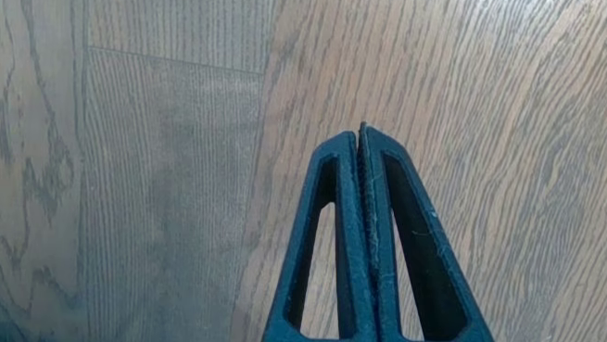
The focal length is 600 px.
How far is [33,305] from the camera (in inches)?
19.80

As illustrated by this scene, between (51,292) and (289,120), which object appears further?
(51,292)

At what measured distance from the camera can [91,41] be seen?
419 millimetres

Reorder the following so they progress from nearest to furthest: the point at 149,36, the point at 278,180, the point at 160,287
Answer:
1. the point at 149,36
2. the point at 278,180
3. the point at 160,287

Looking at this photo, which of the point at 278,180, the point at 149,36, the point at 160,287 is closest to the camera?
the point at 149,36

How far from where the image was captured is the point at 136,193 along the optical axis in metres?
0.460

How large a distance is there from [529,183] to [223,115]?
0.758ft

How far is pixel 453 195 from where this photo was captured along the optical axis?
44.6cm

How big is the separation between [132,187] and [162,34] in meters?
0.120

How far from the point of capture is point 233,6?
0.405 metres

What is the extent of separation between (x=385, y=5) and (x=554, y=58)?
0.122m

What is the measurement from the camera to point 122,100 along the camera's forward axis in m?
0.433

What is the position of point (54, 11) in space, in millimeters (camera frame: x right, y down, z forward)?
(-173, -111, 413)

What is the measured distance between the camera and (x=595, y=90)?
1.357 feet

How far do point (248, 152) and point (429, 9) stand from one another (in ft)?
0.532

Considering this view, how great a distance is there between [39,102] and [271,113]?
6.73 inches

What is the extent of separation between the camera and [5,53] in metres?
0.426

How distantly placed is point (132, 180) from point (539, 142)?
304 millimetres

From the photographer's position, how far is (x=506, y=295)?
0.478 meters

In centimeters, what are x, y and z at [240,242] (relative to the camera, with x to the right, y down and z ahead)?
(-4.9, 5.5, 46.9)

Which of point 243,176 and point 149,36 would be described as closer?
point 149,36

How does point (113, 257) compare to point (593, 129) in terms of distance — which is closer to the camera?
point (593, 129)

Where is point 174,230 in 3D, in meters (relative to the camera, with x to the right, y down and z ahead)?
(-0.101, 0.046, 0.469)
